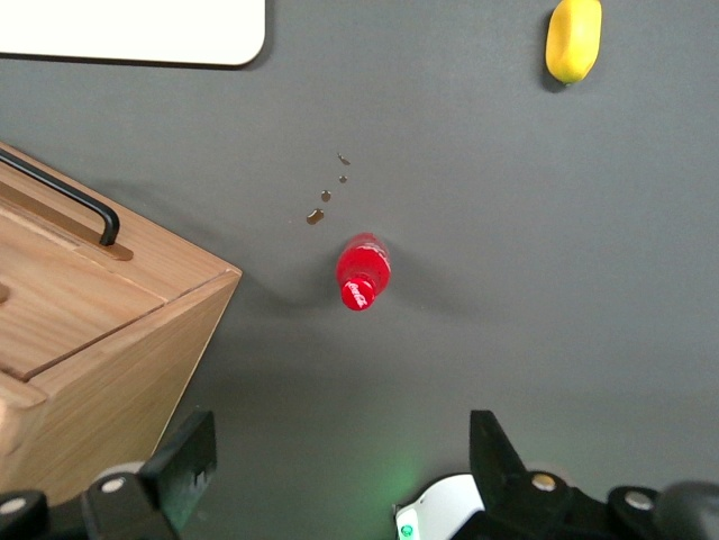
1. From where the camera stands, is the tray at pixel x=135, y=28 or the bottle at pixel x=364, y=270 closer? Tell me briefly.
The bottle, I think.
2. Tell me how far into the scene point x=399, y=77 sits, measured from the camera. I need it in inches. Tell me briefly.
Roughly 18.8 inches from the viewpoint.
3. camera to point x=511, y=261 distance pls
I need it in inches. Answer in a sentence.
I'd estimate 20.5 inches.
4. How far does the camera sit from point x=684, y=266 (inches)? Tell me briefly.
Around 20.4 inches.
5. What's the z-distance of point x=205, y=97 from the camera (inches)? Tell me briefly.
Approximately 19.1 inches.
